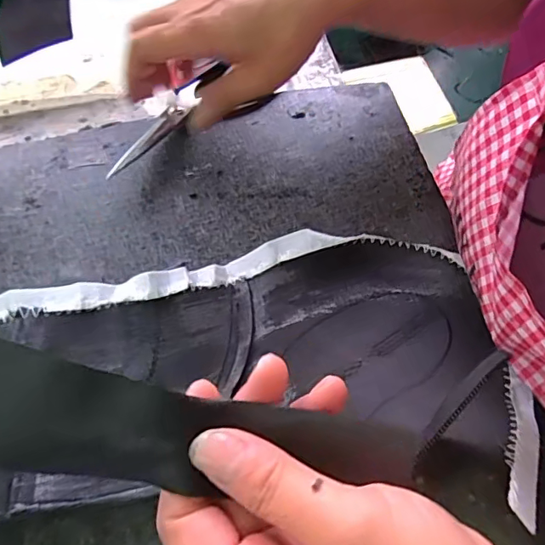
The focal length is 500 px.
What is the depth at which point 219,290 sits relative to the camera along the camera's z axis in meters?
0.321

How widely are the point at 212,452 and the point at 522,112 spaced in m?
0.201

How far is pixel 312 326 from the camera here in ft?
1.016

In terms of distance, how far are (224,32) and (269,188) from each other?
112 mm

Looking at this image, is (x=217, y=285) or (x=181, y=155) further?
(x=181, y=155)

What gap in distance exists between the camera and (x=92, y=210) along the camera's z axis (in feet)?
1.174

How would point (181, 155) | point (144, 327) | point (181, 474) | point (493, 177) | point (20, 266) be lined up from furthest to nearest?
point (181, 155), point (20, 266), point (144, 327), point (493, 177), point (181, 474)

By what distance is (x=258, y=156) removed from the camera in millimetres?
375

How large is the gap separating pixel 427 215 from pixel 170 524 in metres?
0.256

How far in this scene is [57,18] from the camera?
0.464 metres

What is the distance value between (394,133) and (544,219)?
0.186 meters

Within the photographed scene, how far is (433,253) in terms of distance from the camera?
32.5 centimetres

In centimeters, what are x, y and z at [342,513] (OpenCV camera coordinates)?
(2.2, 7.2, 15.6)

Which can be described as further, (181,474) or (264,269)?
(264,269)

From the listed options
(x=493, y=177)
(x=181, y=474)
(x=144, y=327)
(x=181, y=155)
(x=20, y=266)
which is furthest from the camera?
(x=181, y=155)

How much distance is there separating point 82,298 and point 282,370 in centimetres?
16.1

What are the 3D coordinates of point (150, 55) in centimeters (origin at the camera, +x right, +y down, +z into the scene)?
(-7.6, -13.6, 30.8)

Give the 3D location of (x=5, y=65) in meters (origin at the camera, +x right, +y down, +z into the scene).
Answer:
(-0.231, -0.181, 0.441)

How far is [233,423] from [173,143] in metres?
0.253

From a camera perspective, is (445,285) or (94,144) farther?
(94,144)

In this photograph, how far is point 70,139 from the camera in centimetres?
38.5

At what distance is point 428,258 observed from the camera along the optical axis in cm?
32.5

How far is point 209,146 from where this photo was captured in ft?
1.243
